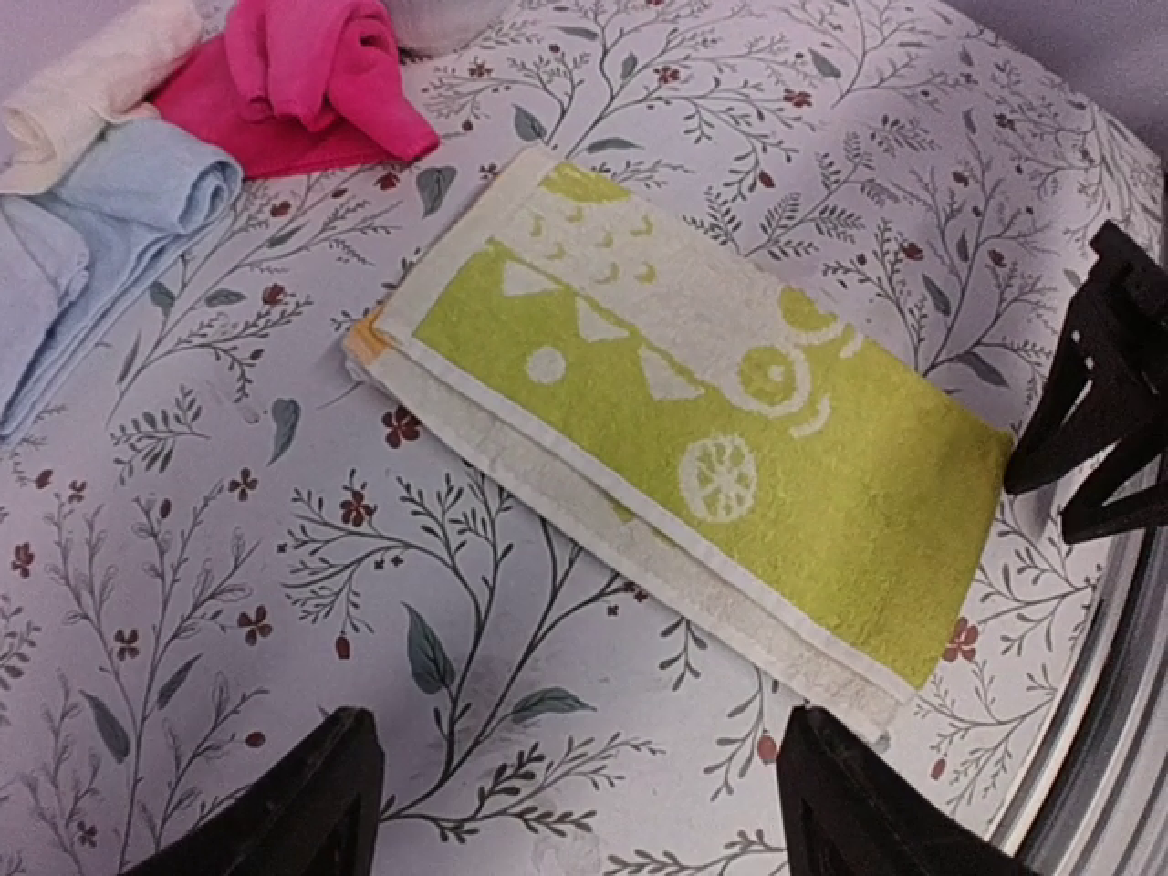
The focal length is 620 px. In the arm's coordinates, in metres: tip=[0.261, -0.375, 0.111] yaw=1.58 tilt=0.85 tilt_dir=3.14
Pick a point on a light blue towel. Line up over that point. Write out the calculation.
Light blue towel: pixel (86, 245)
Where the gripper would land: (574, 715)
Gap right in the image ~ -0.241 m
Gap up in the image ~ 0.184 m
Image right, in the arm's axes = (cos(yaw), sin(yaw)) = (cos(1.58), sin(1.58)) = (-0.009, 1.000)
Image up, in the arm's axes = (-sin(yaw), cos(yaw)) = (-1.000, -0.009)
Move = gap right * image right + gap up * image up = -0.241 * (-0.009, 1.000) + 0.184 * (-1.000, -0.009) = (-0.182, -0.243) m
New position = tip + move = (0.261, -0.375) + (-0.182, -0.243) = (0.079, -0.618) m
Length of the move = sqrt((-0.182)**2 + (-0.243)**2) = 0.304 m
Lined up already (within 0.02 m)? 0.304 >= 0.02, so no
